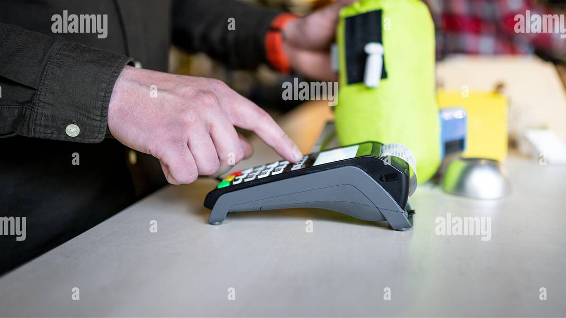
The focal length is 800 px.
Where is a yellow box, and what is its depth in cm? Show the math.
Pixel: (481, 121)
Edges: (460, 91), (504, 157)
Size in the image = √((504 - 460)² + (157 - 91)²) = 79 px
Real size ≈ 9.2 cm
Depth = focal length × real size / size in the image = 800 × 9.2 / 79 = 93.2 cm
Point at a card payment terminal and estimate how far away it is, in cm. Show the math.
Pixel: (324, 184)
Edges: (206, 195), (413, 180)
Size in the image = √((413 - 206)² + (195 - 180)²) = 208 px
Real size ≈ 17.3 cm
Depth = focal length × real size / size in the image = 800 × 17.3 / 208 = 66.5 cm
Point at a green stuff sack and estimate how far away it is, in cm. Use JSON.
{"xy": [397, 76], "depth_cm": 76.2}
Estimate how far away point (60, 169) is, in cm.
82.2
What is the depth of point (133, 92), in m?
0.670
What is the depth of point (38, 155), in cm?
80.6
